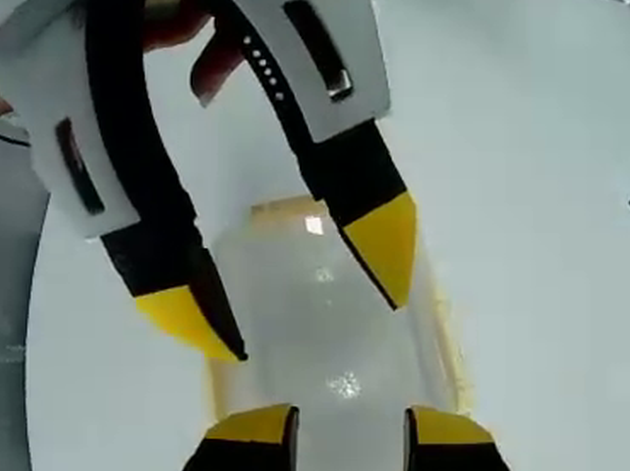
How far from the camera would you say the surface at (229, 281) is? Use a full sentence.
Relative to the camera, the surface at (229, 281) sits at a depth of 25.5cm.
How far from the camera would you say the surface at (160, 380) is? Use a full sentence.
Relative to the camera, the surface at (160, 380) sits at a depth of 22.5cm.
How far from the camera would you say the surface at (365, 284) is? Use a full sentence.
Relative to the camera, the surface at (365, 284) sits at a depth of 24.1cm.
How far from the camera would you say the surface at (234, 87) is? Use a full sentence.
Relative to the camera, the surface at (234, 87) sits at a depth of 36.0cm.
